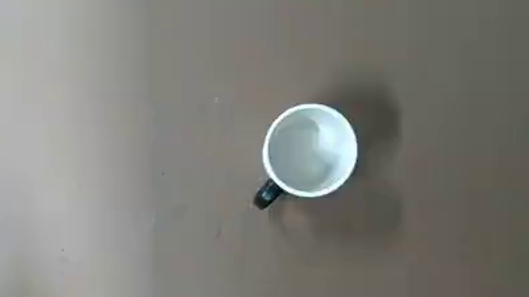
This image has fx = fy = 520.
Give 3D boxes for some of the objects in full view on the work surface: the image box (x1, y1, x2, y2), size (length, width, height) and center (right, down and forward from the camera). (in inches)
- white mug: [254, 103, 358, 209], [4.5, 3.8, 3.0], [1.8, 0.5, 23.2] in

